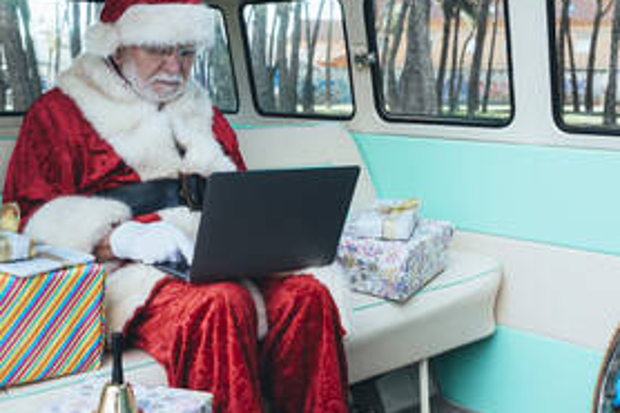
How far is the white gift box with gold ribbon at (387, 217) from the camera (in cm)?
304.9
